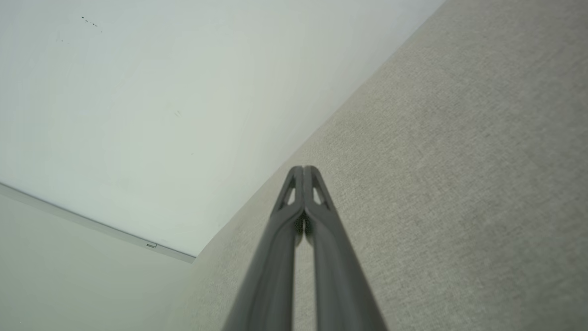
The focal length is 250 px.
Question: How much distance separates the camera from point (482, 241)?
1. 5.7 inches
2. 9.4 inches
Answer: 1

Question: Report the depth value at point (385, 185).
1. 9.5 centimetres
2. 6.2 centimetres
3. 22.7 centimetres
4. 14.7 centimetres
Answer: 3

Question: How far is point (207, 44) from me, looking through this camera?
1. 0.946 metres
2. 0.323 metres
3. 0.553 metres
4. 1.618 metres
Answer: 3

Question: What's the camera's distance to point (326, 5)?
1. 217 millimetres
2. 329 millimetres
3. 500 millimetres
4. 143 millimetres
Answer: 3

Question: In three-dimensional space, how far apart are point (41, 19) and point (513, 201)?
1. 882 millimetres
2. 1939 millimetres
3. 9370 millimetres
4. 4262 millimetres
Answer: 1

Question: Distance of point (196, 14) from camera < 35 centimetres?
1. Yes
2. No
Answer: 2

